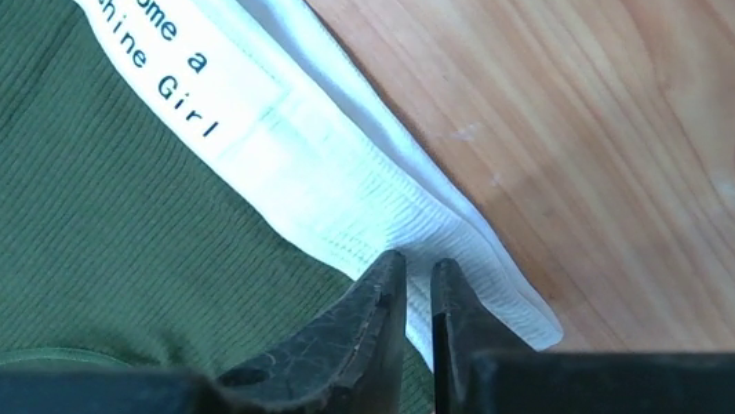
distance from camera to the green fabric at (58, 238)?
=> 17.4 cm
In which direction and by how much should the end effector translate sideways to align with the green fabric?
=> Left: 10.7 cm
